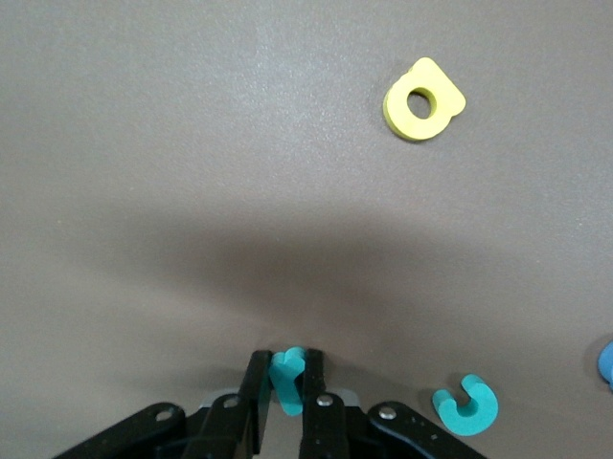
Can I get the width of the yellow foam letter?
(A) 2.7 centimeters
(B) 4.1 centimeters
(A)
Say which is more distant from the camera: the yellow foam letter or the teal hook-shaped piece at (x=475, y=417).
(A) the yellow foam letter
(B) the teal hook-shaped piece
(B)
